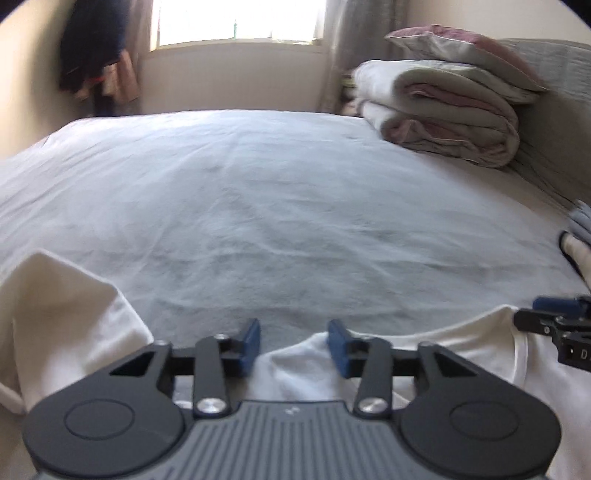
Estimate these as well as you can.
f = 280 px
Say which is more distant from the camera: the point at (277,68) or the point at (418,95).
The point at (277,68).
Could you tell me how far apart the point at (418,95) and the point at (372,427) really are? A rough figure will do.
Around 82 cm.
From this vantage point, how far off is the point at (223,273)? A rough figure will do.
Around 21 cm.
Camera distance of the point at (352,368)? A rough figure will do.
Around 10 cm.
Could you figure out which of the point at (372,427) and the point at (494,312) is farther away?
The point at (494,312).
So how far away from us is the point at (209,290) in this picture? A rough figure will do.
Around 20 cm.
